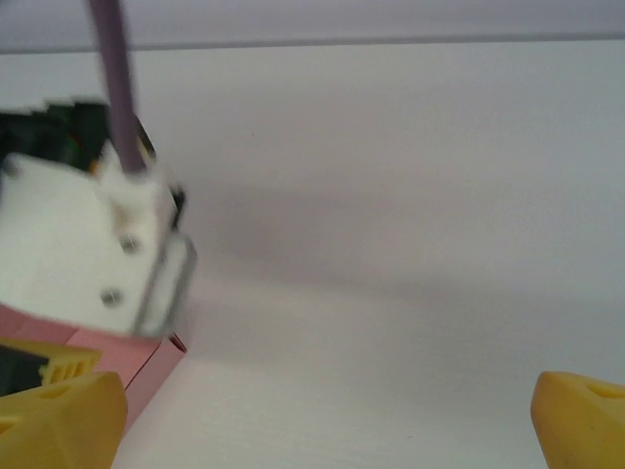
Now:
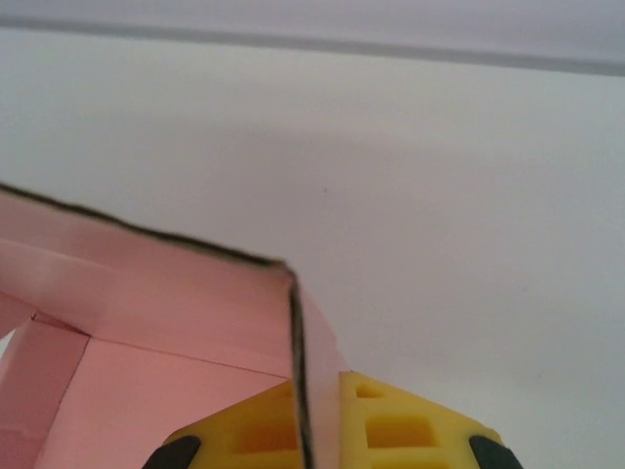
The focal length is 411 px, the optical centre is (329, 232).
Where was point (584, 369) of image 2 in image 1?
[410, 229]
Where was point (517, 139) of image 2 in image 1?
[400, 90]
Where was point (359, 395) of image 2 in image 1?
on the gripper
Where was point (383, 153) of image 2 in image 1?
[299, 108]
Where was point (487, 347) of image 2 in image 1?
[344, 220]
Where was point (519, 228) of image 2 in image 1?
[387, 147]
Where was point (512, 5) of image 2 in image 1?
out of view
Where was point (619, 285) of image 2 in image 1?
[451, 177]
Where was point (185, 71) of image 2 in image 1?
[170, 69]
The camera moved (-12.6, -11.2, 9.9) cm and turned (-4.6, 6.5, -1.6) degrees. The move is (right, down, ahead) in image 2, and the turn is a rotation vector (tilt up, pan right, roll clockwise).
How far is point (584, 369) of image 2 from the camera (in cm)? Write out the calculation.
Match in image 1: (410, 229)
Lens distortion: small
With the camera's turn undone = (410, 229) rotated by (4.6, -6.5, 1.6) degrees = (363, 198)
Parallax in x = 363 − 584 = -221 px
Pixels from centre = 363 − 329 = 34 px
Depth = (focal length × move right − pixels from centre × move ahead) ÷ parallax = (411 × (-12.6) − 34 × 9.9) ÷ (-221) = (-5178.6 − 336.6) ÷ (-221) = -5515.2 ÷ (-221) = 25.0 cm
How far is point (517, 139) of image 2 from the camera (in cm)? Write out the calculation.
Match in image 1: (400, 90)
Lens distortion: small
With the camera's turn undone = (400, 90) rotated by (4.6, -6.5, 1.6) degrees = (359, 56)
Parallax in x = 359 − 517 = -158 px
Pixels from centre = 359 − 329 = 30 px
Depth = (focal length × move right − pixels from centre × move ahead) ÷ parallax = (411 × (-12.6) − 30 × 9.9) ÷ (-158) = (-5178.6 − 297) ÷ (-158) = -5475.6 ÷ (-158) = 34.7 cm
